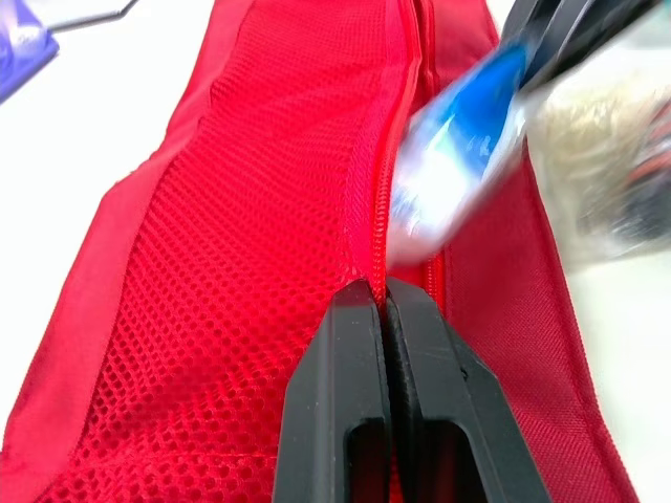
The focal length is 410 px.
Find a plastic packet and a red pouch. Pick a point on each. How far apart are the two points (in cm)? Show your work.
Plastic packet: pixel (459, 147), depth ~ 12.9 cm
Red pouch: pixel (213, 261), depth ~ 14.3 cm
Gap in the image plane ~ 8.9 cm
Depth gap = 14.3 - 12.9 = 1.4 cm
Straight-line distance = sqrt(gap in the image plane**2 + depth gap**2) = sqrt(8.9**2 + 1.4**2) = 9.0 cm
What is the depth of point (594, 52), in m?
0.121
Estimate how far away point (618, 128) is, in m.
0.153
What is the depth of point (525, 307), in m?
0.123
